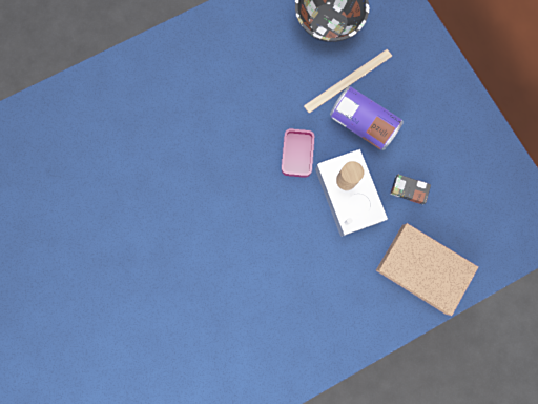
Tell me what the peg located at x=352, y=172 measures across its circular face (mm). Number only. 40
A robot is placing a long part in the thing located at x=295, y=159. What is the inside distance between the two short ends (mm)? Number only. 80
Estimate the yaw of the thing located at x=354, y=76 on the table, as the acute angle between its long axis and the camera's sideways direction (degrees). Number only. 35
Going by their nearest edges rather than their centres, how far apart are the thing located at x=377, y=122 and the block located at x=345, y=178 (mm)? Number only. 28
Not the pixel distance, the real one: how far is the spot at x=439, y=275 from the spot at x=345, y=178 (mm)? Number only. 248
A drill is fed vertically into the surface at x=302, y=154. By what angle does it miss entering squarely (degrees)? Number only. 0
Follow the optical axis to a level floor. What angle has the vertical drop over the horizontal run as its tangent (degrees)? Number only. 80
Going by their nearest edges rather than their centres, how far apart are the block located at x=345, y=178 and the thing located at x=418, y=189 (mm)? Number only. 35
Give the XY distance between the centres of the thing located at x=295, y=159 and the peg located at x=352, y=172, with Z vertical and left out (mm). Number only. 104
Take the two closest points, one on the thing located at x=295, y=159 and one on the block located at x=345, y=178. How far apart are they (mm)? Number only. 8
